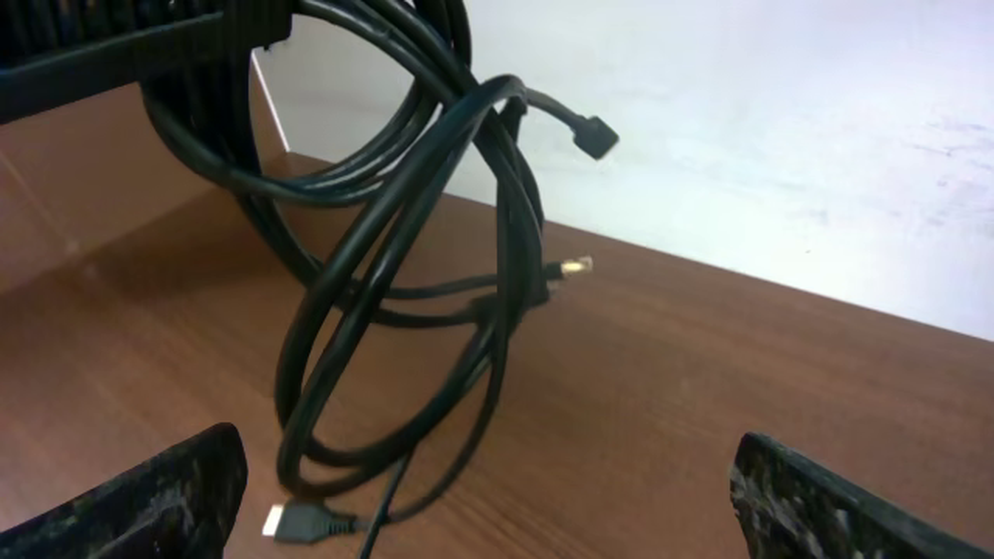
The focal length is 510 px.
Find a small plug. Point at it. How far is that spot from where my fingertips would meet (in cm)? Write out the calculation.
Where the fingertips would meet: at (492, 462), depth ~ 9.5 cm
Small plug: at (302, 522), depth ~ 42.2 cm
Forward = object depth - fingertip depth = 42.2 - 9.5 = 32.7 cm
Right of the fingertips ~ -16.1 cm
Down from the fingertips ~ 17.2 cm
Distance = sqrt(forward**2 + right**2 + down**2) = sqrt(32.7**2 + (-16.1)**2 + 17.2**2) = 40.3 cm
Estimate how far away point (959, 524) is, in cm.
36.8
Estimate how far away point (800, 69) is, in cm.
45.5
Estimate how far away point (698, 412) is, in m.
0.464
